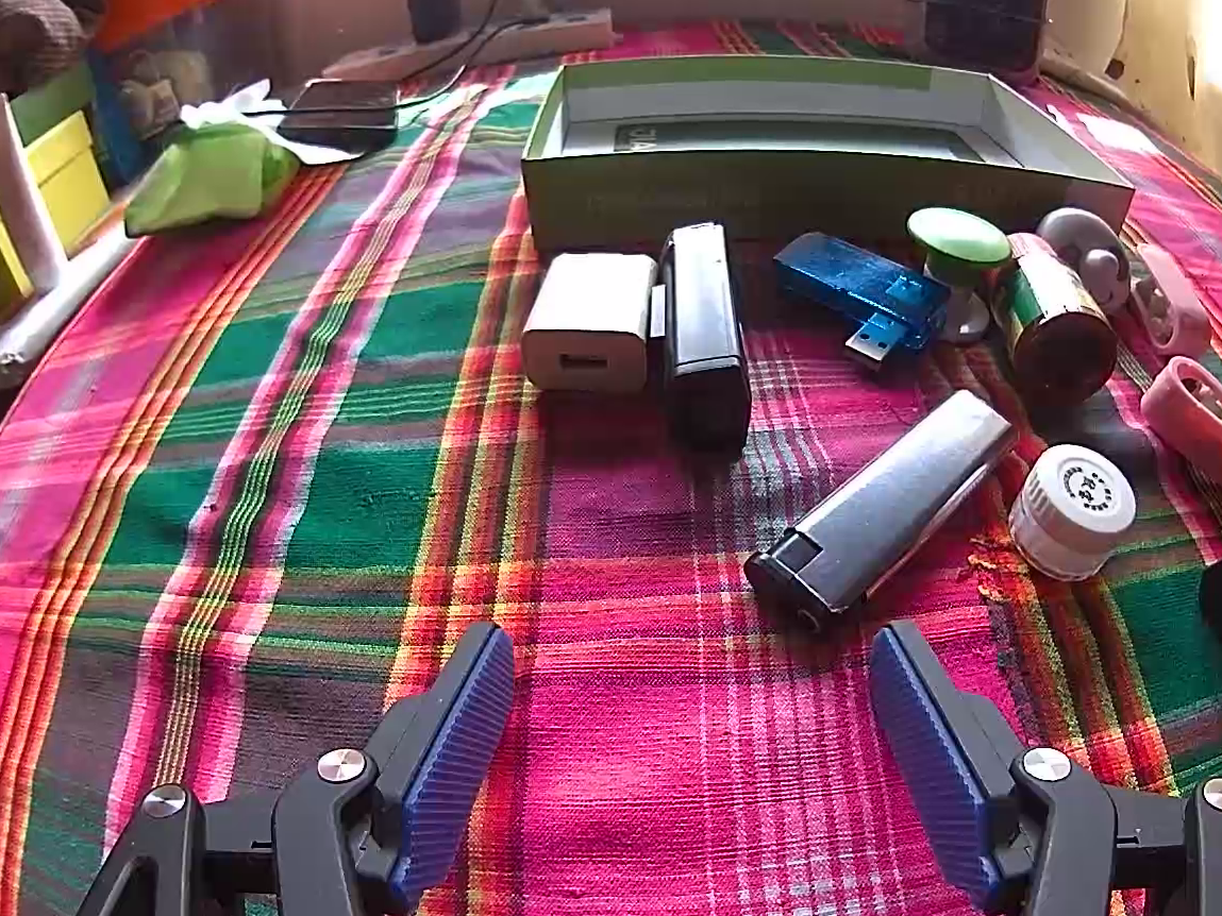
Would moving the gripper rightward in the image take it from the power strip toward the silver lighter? Yes
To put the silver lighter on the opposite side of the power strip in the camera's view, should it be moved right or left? Left
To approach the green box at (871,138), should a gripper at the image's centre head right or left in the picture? Right
